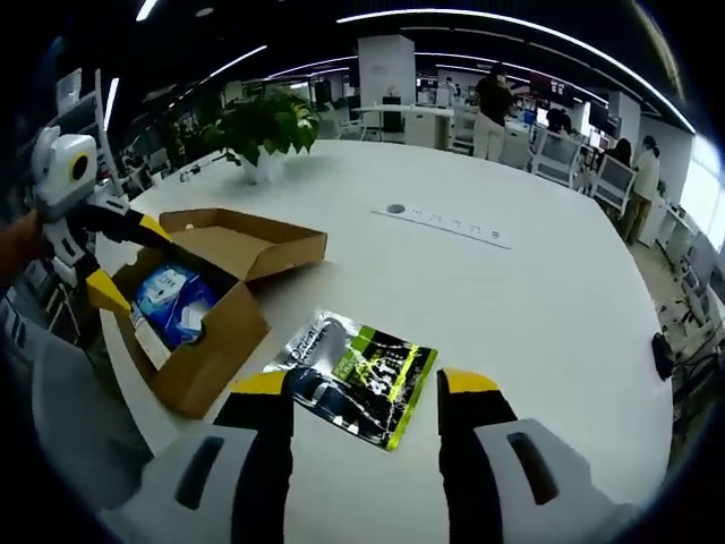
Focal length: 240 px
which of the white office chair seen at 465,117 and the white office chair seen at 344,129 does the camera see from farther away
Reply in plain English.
My answer is the white office chair seen at 344,129.
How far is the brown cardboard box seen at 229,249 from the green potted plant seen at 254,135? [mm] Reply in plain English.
About 405 mm, straight-line.
